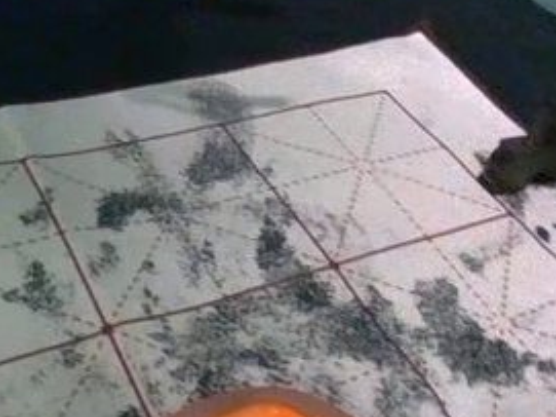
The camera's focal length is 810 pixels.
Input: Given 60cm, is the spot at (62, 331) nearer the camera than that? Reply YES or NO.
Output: YES
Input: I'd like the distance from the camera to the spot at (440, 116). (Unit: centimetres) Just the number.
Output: 42.7
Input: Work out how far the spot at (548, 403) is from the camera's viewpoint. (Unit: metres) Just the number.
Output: 0.295
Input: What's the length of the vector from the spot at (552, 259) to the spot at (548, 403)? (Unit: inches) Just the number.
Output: 3.2
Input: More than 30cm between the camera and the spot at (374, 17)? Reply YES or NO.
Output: YES
